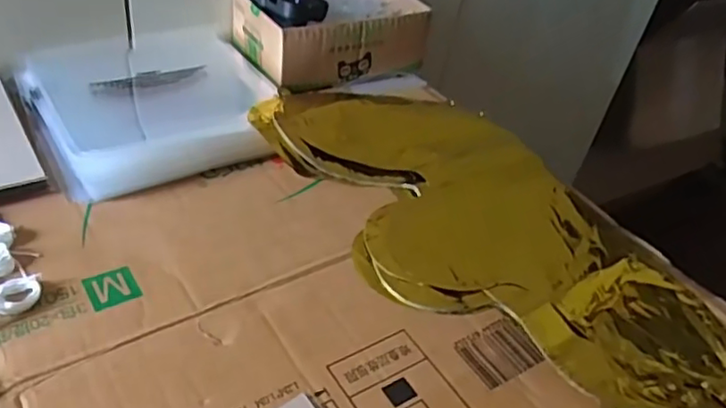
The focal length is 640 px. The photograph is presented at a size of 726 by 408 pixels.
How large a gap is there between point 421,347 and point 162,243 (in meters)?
0.206

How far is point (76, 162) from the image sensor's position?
0.505 m

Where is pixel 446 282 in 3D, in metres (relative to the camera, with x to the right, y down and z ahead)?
(0.062, 0.059, 0.485)

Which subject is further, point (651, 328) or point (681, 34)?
point (681, 34)

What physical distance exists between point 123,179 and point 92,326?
14.6 cm

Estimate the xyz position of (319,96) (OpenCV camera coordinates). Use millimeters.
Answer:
(-46, -111, 663)

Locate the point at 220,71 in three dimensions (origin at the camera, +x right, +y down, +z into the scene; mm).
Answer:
(-153, -141, 673)

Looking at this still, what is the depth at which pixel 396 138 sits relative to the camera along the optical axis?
1.967 ft

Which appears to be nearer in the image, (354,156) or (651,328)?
(651,328)

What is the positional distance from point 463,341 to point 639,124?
1.184 metres

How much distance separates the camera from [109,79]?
24.11 inches

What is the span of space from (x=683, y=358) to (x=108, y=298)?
0.401 metres

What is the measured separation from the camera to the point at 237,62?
0.705m

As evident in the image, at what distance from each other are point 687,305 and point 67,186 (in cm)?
49.4

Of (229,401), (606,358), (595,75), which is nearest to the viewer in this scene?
(229,401)

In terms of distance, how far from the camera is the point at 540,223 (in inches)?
21.44

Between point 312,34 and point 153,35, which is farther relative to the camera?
point 153,35

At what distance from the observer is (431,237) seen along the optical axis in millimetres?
521

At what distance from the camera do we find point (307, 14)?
2.110ft

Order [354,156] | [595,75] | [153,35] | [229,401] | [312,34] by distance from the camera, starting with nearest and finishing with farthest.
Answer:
[229,401] → [354,156] → [312,34] → [153,35] → [595,75]

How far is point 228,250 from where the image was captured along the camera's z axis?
1.566 feet

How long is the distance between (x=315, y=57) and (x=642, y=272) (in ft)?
1.191

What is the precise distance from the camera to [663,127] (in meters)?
1.477
